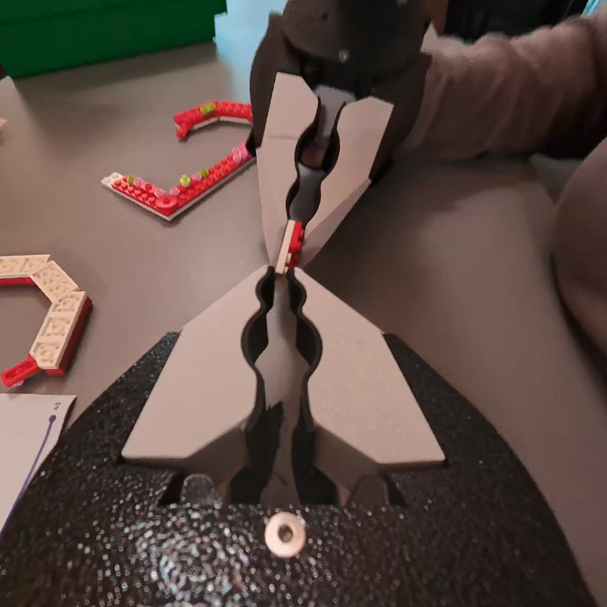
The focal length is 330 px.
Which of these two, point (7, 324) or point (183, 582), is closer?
point (183, 582)

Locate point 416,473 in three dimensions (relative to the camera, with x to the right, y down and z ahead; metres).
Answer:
(0.021, 0.032, 0.064)

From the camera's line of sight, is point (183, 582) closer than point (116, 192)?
Yes

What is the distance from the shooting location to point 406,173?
0.29 meters

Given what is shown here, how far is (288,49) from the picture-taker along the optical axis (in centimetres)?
17.4

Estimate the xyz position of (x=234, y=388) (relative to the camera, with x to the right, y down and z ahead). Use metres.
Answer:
(-0.017, 0.020, 0.077)

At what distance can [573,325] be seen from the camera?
20.9 centimetres

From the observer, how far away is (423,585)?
4.6 centimetres

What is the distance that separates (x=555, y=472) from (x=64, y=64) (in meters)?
0.59

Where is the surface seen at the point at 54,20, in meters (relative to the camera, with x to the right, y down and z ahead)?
(-0.280, -0.317, 0.352)

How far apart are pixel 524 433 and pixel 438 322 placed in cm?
6.8

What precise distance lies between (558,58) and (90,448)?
383 mm

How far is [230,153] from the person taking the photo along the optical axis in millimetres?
300

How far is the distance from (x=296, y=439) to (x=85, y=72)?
0.49m

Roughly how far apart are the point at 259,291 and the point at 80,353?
12.9 cm

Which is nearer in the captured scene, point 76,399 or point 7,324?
point 76,399

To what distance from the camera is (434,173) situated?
0.973 feet

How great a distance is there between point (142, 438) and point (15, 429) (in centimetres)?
14.1

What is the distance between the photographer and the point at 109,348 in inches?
7.08

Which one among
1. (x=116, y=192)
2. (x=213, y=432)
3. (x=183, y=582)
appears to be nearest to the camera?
(x=183, y=582)

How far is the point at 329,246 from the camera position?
237 millimetres

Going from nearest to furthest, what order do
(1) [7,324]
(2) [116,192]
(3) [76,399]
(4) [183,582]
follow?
1. (4) [183,582]
2. (3) [76,399]
3. (1) [7,324]
4. (2) [116,192]

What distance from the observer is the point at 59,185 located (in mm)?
260
